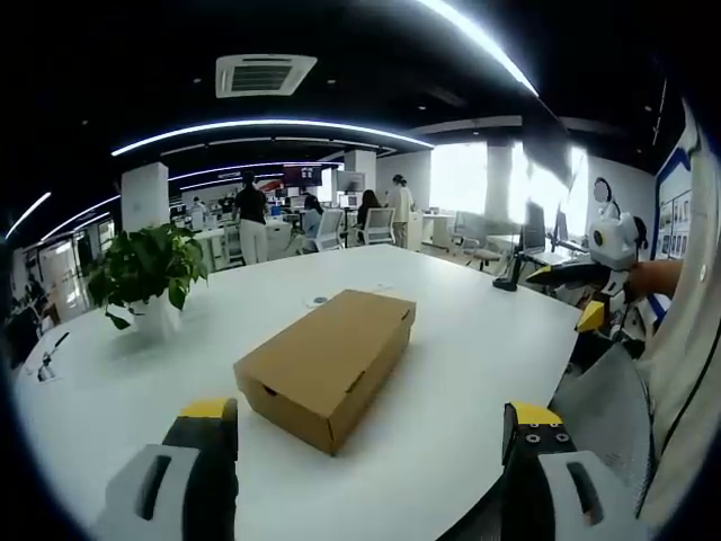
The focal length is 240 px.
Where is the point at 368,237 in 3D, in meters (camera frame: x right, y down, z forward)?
(-0.043, -0.791, 3.196)

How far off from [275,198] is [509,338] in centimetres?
612.0

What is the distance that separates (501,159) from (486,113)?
3.601 feet

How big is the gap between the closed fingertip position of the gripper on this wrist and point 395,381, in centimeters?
27.3

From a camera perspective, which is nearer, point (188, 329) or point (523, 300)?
point (188, 329)

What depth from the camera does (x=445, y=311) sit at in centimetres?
61.5

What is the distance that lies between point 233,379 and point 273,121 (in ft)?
14.005

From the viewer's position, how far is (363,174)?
3.726 metres

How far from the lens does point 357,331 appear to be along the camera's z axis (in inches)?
13.98

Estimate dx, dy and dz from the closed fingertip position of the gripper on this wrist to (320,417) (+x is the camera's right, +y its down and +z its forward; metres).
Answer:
(-0.049, 0.071, 0.085)

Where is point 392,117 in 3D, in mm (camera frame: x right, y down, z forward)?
(409, -3538, 3765)

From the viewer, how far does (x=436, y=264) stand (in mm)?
1052

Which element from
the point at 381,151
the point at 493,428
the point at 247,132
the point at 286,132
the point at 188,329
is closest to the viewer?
the point at 493,428

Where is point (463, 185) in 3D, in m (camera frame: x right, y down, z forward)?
(1.961, -2.347, 4.436)

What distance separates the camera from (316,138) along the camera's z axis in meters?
4.465

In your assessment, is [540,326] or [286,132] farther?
[286,132]

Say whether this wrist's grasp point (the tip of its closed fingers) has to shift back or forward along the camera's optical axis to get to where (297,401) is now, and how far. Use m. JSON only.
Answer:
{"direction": "forward", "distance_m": 0.097}

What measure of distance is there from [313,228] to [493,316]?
2.591 metres

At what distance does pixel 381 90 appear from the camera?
269.9 centimetres

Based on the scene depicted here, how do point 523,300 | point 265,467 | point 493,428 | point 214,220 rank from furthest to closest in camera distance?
point 214,220 → point 523,300 → point 493,428 → point 265,467

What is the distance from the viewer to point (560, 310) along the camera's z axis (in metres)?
0.613

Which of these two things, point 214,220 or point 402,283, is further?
point 214,220

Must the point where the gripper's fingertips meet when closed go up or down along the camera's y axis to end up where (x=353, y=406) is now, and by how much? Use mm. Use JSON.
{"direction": "down", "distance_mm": 82}

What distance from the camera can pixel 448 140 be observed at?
4.402m

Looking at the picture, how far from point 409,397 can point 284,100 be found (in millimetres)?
4223

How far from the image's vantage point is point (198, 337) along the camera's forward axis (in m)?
0.463

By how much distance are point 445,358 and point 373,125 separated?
502.0cm
